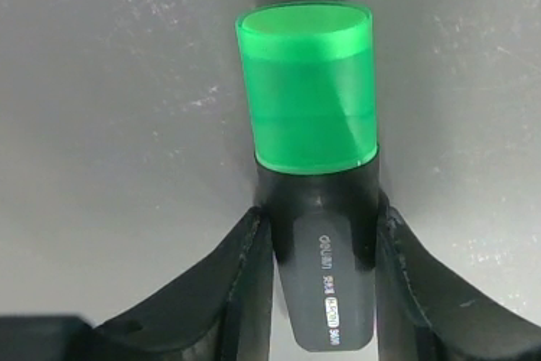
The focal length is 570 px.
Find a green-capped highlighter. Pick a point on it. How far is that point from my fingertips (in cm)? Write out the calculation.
Where the fingertips would meet: pixel (324, 219), depth ~ 14.9 cm
Green-capped highlighter: pixel (308, 52), depth ~ 10.5 cm
Forward = object depth - fingertip depth = 10.5 - 14.9 = -4.4 cm
Right of the fingertips ~ -0.3 cm
Down from the fingertips ~ -3.7 cm
Total distance = sqrt(forward**2 + right**2 + down**2) = sqrt((-4.4)**2 + (-0.3)**2 + (-3.7)**2) = 5.8 cm
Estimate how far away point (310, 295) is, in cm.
14.4
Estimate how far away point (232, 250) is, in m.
0.109
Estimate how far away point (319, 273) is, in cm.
13.8
